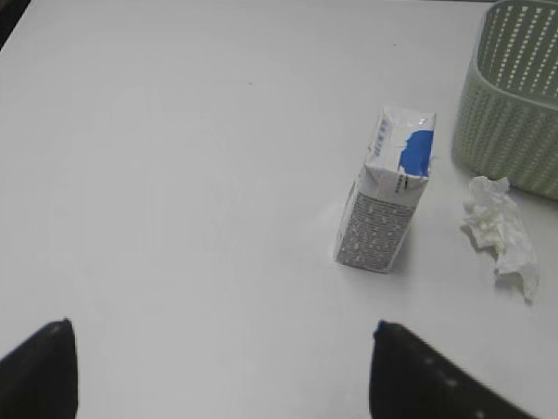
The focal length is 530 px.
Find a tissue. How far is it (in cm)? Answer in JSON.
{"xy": [501, 231], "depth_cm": 40.1}
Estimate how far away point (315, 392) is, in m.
0.35
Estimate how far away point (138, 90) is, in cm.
54.8
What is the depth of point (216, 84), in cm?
55.3
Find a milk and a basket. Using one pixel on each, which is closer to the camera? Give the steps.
Milk: at (384, 189), depth ≈ 33.6 cm
Basket: at (514, 96), depth ≈ 38.4 cm
Comparison: 33.6 < 38.4
Answer: milk
